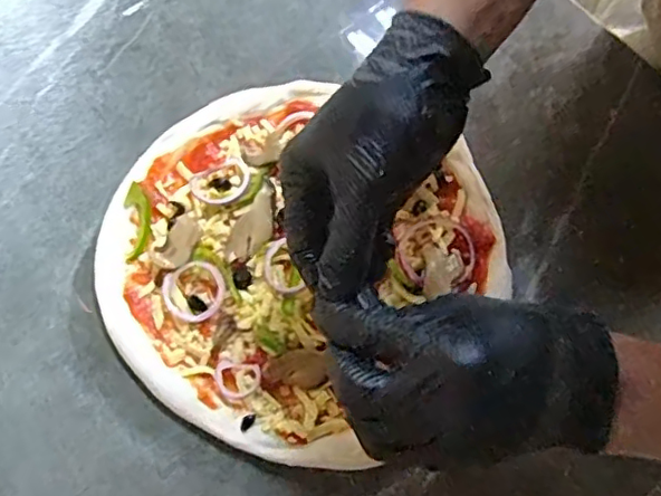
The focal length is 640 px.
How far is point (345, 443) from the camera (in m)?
0.446
